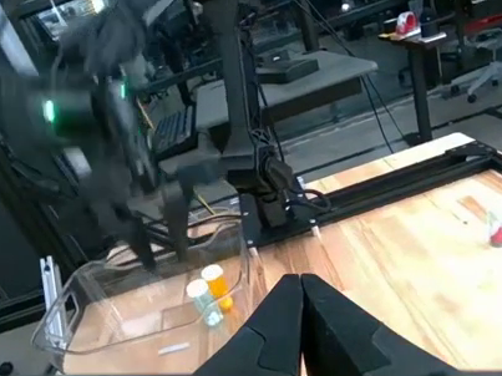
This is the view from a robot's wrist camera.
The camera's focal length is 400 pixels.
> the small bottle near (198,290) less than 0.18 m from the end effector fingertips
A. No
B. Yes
A.
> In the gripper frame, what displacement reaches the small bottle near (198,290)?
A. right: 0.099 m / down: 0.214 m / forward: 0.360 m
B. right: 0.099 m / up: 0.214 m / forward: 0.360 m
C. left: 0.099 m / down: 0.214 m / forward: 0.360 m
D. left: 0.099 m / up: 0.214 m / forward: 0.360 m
C.
